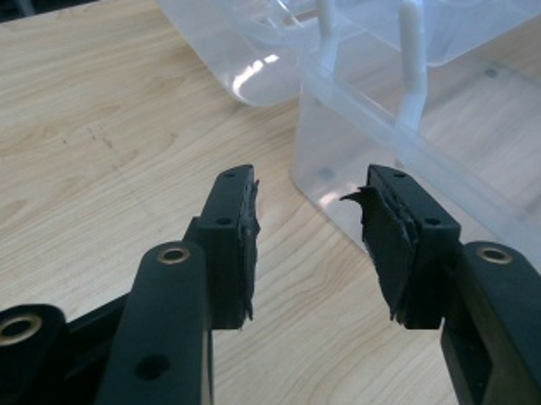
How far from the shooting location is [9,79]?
1.104 ft

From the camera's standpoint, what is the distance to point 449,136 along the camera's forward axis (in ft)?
1.069

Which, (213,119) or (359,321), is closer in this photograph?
(359,321)

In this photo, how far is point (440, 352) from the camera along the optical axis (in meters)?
0.211

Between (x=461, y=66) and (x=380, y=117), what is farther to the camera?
(x=461, y=66)

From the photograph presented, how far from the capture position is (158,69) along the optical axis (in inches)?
14.17

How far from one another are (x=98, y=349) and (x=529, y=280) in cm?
7.8

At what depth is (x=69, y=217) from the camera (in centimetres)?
25.3

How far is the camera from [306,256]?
245mm

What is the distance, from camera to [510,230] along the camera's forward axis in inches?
5.69

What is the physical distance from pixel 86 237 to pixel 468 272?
23.5cm

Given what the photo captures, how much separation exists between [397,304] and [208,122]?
263 mm

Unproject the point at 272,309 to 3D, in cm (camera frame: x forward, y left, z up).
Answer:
(22.2, -0.1, -6.4)

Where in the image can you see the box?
(454, 151)

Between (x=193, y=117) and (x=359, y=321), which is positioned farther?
(x=193, y=117)

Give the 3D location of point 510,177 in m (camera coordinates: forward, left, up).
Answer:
(0.300, -0.199, 0.021)

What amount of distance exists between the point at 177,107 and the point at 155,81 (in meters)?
0.044

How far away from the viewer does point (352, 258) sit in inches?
9.69
